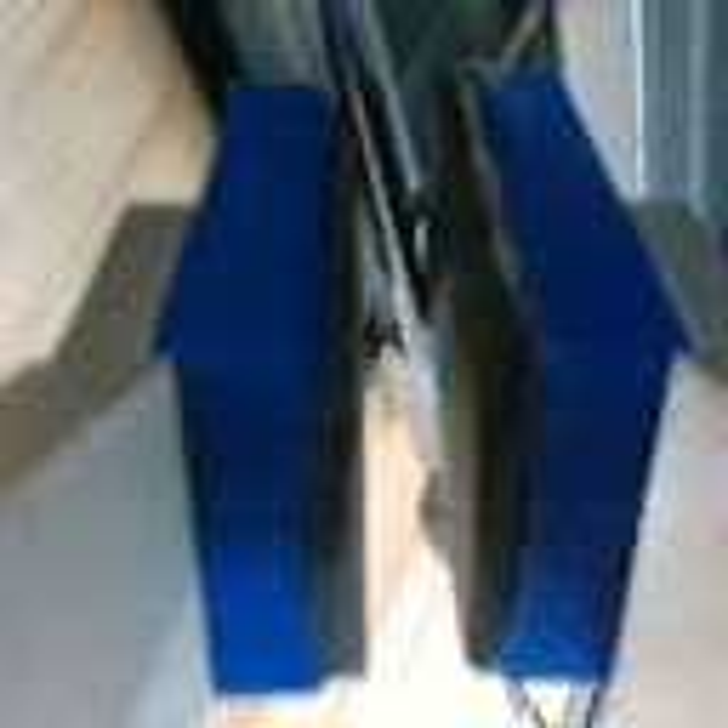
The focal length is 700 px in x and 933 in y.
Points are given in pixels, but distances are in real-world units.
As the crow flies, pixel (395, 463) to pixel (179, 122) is 144 mm.
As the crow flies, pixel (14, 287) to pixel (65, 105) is 29 mm.
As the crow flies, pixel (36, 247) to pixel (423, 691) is 255 mm.
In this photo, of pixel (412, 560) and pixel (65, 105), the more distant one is pixel (412, 560).
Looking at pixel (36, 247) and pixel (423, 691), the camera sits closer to pixel (36, 247).
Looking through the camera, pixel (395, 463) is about 275 mm away.
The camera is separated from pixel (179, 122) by 163 mm.
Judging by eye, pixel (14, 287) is 143 mm from the camera.
